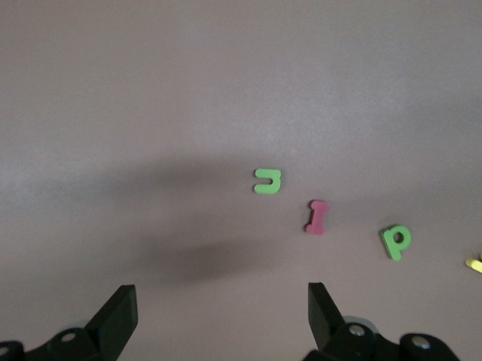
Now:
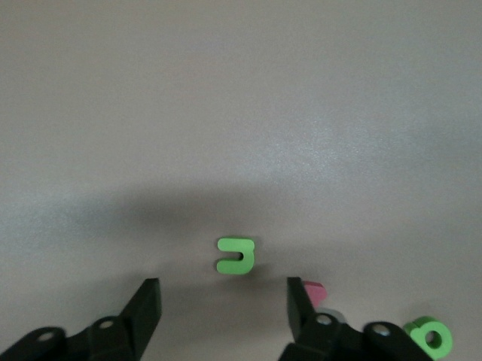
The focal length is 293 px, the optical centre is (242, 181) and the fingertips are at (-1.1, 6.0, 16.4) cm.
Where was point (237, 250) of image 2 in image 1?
[268, 177]
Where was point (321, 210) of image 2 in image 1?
[328, 150]
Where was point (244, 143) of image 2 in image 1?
[273, 102]
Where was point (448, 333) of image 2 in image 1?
[408, 233]
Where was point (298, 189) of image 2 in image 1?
[312, 135]
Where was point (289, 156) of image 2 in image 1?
[306, 112]
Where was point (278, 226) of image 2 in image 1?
[297, 161]
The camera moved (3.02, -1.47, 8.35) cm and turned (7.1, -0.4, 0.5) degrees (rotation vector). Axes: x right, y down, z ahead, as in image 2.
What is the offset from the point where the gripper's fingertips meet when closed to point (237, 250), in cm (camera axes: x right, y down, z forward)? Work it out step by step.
Match in image 1: (268, 177)
Lens distortion: small
With the camera's turn undone = (268, 177) rotated by (-7.1, 0.4, -0.5) degrees = (270, 213)
Parallax in y = 213 - 250 = -37 px
Pixels from centre = 213 - 181 = 32 px
Depth = (focal length * move down - pixels from centre * move ahead) / parallax = (293 * (-1.47) - 32 * 8.35) / (-37) = (-430.71 - 267.2) / (-37) = -697.91 / (-37) = 18.9 cm
Right of the camera = (x - centre x) * depth / focal length = (237 - 242) * 18.9 / 293 = -0.3 cm
Down from the camera = (y - centre y) * depth / focal length = (250 - 181) * 18.9 / 293 = 4.5 cm
From the fingertips = (right, down, depth) - fingertips = (-0.3, 4.5, 18.9) - (-1.1, 6.0, 16.4) = (0.8, -1.5, 2.5) cm
Would the fingertips close on that exact spot? no
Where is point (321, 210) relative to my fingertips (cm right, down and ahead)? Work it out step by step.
Match in image 1: (328, 150)
Lens distortion: small
With the camera's turn undone = (328, 150) rotated by (-7.1, 0.4, -0.5) degrees = (330, 186)
Parallax in y = 186 - 210 = -24 px
Pixels from centre = 186 - 181 = 5 px
Depth = (focal length * move down - pixels from centre * move ahead) / parallax = (293 * (-1.47) - 5 * 8.35) / (-24) = (-430.71 - 41.75) / (-24) = -472.46 / (-24) = 19.7 cm
Right of the camera = (x - centre x) * depth / focal length = (321 - 242) * 19.7 / 293 = 5.3 cm
Down from the camera = (y - centre y) * depth / focal length = (210 - 181) * 19.7 / 293 = 1.9 cm
From the fingertips = (right, down, depth) - fingertips = (5.3, 1.9, 19.7) - (-1.1, 6.0, 16.4) = (6.4, -4.1, 3.3) cm
Would the fingertips close on that exact spot? no
